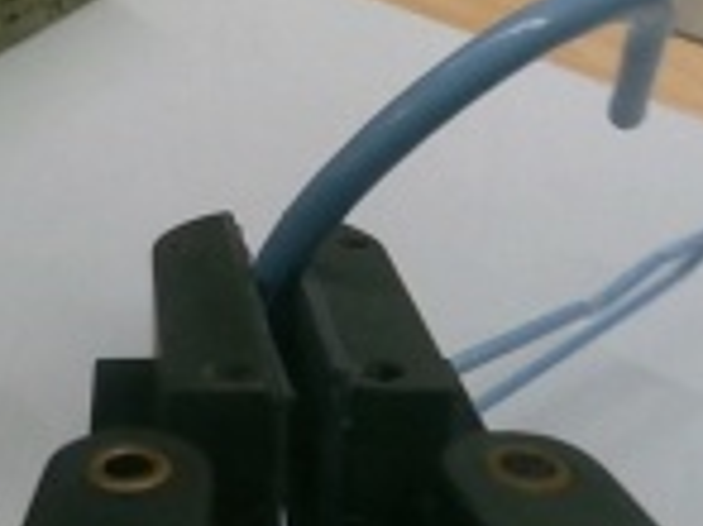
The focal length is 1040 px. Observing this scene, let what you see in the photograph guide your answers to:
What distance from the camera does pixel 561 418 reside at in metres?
0.33

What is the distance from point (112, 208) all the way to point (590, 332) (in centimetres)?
16.9

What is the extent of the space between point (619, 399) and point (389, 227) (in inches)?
3.86

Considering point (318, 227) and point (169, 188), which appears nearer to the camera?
point (318, 227)

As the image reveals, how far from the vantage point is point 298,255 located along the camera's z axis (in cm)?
9.8

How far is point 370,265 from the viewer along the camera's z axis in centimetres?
9.9

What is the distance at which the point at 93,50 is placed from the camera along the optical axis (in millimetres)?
442

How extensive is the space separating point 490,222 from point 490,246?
14mm

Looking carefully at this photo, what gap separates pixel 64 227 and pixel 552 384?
0.564ft

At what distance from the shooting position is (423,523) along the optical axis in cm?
7.8

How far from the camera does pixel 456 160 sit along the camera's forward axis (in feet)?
1.37

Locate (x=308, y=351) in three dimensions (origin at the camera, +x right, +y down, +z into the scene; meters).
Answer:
(-0.004, 0.007, 0.089)

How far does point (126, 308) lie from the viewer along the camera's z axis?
336 millimetres

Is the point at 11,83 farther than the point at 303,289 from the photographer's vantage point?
Yes

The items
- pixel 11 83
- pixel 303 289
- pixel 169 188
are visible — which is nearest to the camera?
pixel 303 289

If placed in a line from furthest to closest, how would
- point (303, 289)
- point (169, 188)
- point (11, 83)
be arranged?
point (11, 83), point (169, 188), point (303, 289)

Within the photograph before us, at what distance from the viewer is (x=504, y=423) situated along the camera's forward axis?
1.070ft

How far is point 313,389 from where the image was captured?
86mm

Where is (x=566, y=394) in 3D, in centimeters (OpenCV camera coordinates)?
(6.5, 4.1, 33.9)

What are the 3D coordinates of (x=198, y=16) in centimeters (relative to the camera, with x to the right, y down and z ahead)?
(-7.1, -11.3, 47.2)

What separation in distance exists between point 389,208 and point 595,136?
0.10m

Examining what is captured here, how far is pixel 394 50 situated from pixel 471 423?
0.40m
